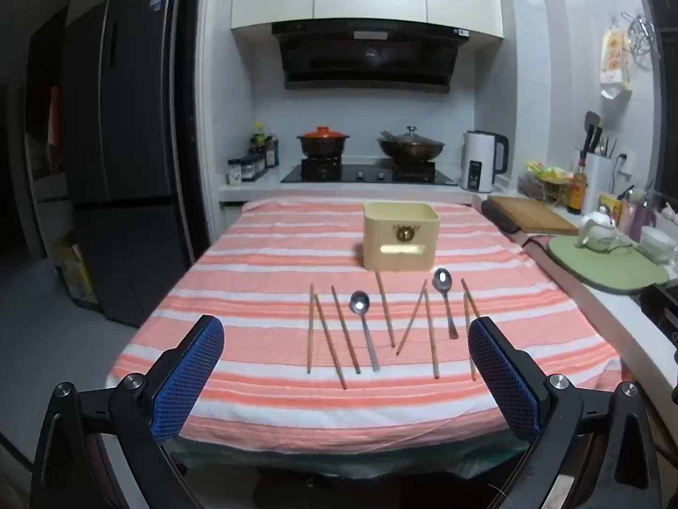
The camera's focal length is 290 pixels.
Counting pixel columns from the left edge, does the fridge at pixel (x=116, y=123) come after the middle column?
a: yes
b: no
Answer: b
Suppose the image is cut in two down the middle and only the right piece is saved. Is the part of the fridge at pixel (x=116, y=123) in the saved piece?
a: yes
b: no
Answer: b
